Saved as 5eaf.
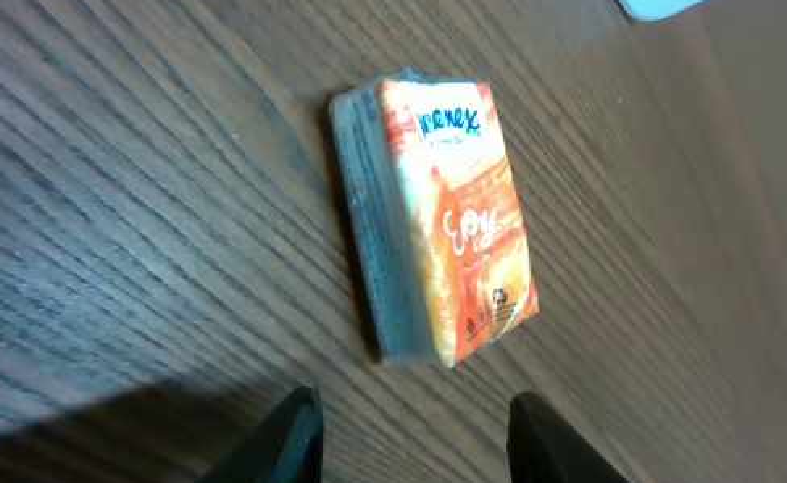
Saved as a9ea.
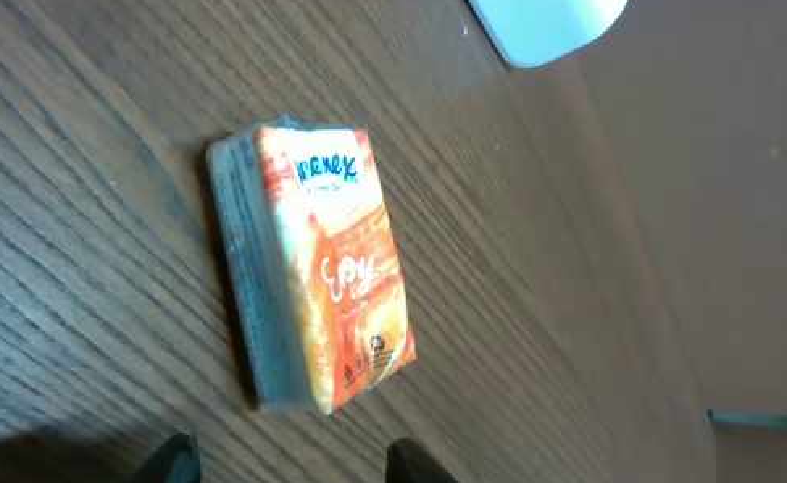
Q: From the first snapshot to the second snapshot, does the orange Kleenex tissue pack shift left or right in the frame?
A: left
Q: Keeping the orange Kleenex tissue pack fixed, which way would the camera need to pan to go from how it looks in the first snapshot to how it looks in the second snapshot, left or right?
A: right
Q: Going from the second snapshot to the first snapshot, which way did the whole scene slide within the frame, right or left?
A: right
